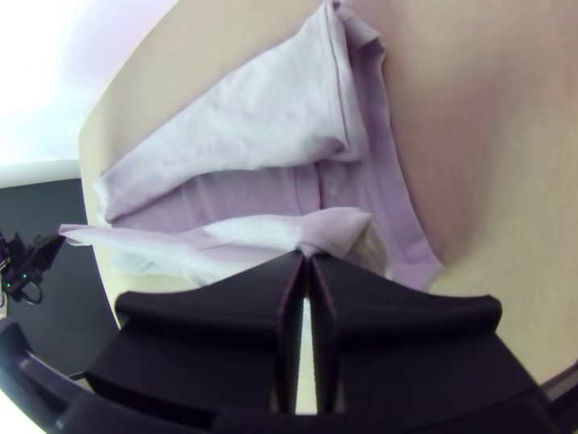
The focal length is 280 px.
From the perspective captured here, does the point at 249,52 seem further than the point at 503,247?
Yes

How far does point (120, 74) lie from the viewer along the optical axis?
1.319ft

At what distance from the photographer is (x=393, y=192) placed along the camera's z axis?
16.3 centimetres

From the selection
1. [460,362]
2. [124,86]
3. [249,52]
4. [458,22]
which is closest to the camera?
[460,362]

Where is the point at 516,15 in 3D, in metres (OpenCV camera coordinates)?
(0.139, -0.118, 0.089)

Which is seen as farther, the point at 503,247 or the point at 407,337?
the point at 503,247

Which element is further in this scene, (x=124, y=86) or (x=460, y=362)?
(x=124, y=86)

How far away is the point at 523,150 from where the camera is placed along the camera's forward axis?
11.4 cm

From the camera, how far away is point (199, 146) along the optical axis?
0.239 metres

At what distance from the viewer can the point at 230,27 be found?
0.222 m

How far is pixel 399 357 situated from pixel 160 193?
0.326 metres

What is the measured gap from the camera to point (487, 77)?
0.116 m

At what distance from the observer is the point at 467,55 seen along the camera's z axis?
0.390ft

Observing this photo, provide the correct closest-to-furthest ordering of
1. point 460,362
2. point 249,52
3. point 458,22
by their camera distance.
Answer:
point 460,362 → point 458,22 → point 249,52

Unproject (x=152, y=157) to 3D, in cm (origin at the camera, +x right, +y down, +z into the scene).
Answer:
(-16.8, -6.8, 30.1)

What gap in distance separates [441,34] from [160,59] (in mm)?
348

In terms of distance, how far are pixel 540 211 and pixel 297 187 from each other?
16.7 centimetres

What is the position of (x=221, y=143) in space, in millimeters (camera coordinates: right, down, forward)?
(-57, -60, 219)

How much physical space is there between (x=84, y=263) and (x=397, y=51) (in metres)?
1.908

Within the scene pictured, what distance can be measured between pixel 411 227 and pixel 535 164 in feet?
0.297

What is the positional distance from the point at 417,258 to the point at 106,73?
61.2 centimetres

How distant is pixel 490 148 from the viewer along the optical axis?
12.7cm

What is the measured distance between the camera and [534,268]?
12.1 centimetres
